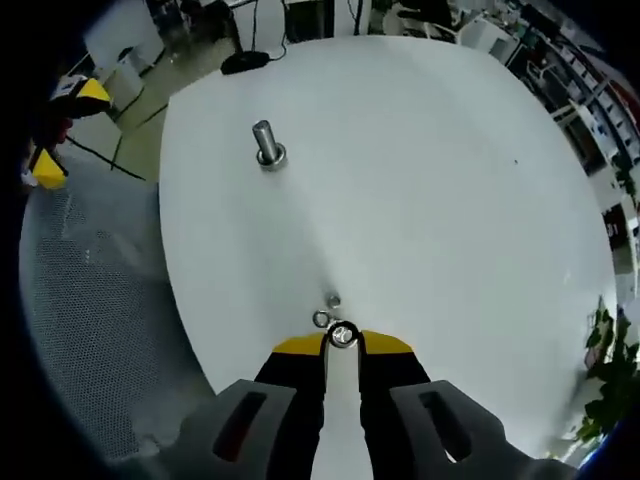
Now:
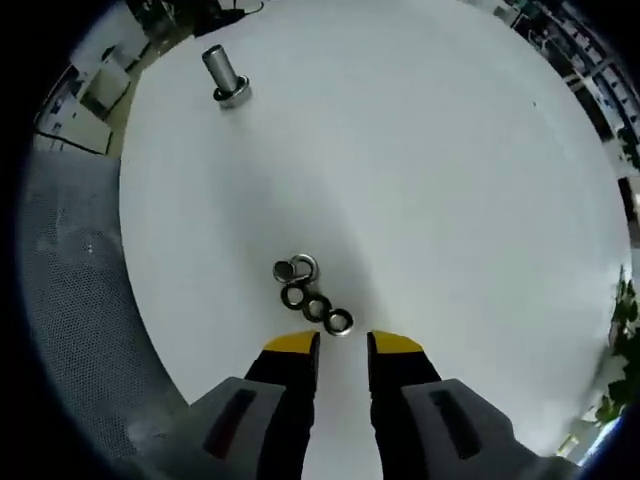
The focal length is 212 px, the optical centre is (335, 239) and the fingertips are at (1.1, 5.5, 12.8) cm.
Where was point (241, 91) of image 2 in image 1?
[281, 159]
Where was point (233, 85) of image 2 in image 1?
[274, 154]
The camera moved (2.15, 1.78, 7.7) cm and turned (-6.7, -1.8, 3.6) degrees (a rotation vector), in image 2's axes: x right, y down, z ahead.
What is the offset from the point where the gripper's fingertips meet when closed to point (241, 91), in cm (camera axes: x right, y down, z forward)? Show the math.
Match in image 1: (281, 159)
Lens distortion: too large to triangulate
Depth by eye ~ 14.1 cm
Right of the camera ~ -8.4 cm
Down from the camera ~ -13.2 cm
Offset = (right, down, depth) - fingertips = (-8.4, -13.2, 14.1) - (1.1, 5.5, 12.8) = (-9.5, -18.7, 1.3) cm
Would the fingertips close on that exact spot? no
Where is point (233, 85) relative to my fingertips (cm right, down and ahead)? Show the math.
Match in image 1: (274, 154)
Lens distortion: too large to triangulate
Depth by eye ~ 13.4 cm
Right of the camera ~ -9.0 cm
Down from the camera ~ -13.6 cm
Offset = (right, down, depth) - fingertips = (-9.0, -13.6, 13.4) - (1.1, 5.5, 12.8) = (-10.1, -19.1, 0.6) cm
Would the fingertips close on that exact spot? no
